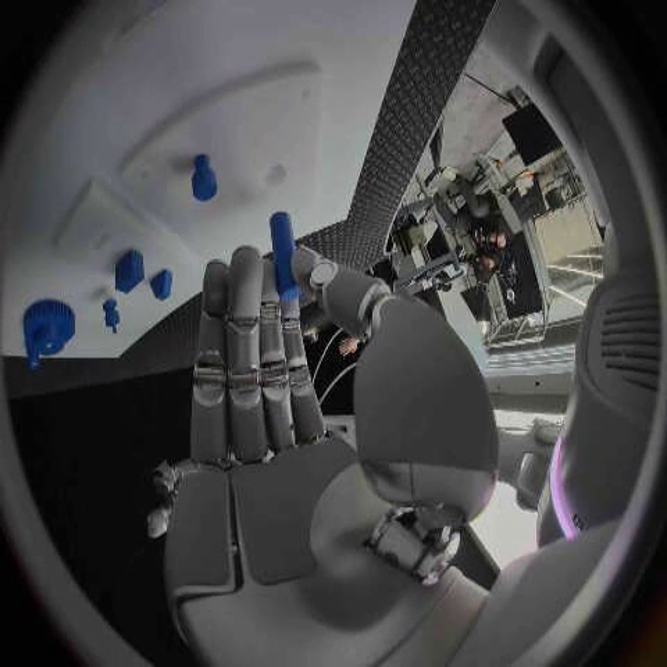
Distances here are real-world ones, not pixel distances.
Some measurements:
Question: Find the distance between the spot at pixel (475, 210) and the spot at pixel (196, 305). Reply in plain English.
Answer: 2649 millimetres

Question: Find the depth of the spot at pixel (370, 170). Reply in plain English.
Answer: I'd say 162 millimetres.

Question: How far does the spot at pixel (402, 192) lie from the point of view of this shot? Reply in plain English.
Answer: Its depth is about 225 millimetres.

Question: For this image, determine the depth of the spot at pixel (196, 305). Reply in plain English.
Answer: Maybe 218 millimetres.

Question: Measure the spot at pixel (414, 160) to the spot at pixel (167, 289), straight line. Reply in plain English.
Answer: About 272 millimetres.

